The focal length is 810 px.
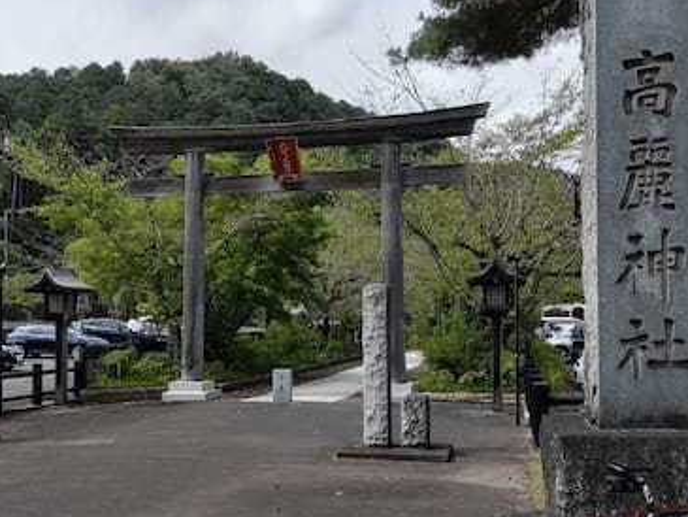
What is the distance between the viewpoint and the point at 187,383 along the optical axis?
1692cm

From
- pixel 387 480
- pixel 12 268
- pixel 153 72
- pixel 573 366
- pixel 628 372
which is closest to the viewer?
pixel 628 372

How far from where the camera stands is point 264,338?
84.4ft

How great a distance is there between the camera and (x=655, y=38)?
534 cm

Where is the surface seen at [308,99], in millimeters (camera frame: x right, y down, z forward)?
(-1860, -8183, 42512)

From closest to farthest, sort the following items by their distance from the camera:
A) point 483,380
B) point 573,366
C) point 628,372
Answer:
point 628,372 < point 483,380 < point 573,366

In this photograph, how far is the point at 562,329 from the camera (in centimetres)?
3429

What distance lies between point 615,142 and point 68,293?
13.1 metres

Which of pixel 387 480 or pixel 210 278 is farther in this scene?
pixel 210 278

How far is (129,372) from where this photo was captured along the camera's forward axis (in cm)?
1966

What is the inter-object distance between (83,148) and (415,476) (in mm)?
49514

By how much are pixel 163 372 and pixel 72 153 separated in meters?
6.14

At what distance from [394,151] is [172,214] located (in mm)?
5894

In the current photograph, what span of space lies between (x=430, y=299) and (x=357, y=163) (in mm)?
6262

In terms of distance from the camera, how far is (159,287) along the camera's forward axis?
19.8 m

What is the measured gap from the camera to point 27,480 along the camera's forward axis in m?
8.77

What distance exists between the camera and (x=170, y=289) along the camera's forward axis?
64.7 feet

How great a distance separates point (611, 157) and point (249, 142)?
504 inches

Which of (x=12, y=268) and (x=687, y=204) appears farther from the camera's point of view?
(x=12, y=268)

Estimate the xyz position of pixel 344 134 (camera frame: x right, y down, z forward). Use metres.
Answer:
(0.00, -2.54, 16.99)

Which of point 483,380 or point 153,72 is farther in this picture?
point 153,72

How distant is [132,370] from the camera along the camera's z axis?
19.6m

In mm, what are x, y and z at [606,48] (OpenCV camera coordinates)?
(1698, -1356, 5381)
